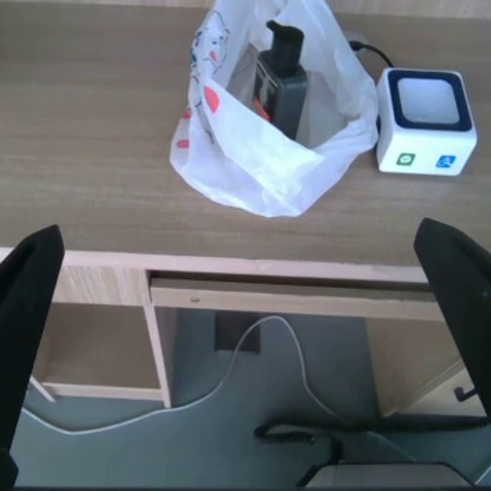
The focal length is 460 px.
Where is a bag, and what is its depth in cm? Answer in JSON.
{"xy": [260, 173], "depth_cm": 43.8}
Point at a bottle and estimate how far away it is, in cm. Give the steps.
Position in the image: (282, 82)
Edge pixels: (256, 78), (306, 82)
Size in pixels = √((306 − 256)² + (82 − 78)²) = 50 px
Actual size ≈ 5.5 cm
Depth = focal length × actual size ÷ size in pixels = 460 × 5.5 ÷ 50 = 50.6 cm
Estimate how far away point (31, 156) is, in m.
0.53
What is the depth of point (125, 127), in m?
0.56
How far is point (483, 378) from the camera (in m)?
0.10
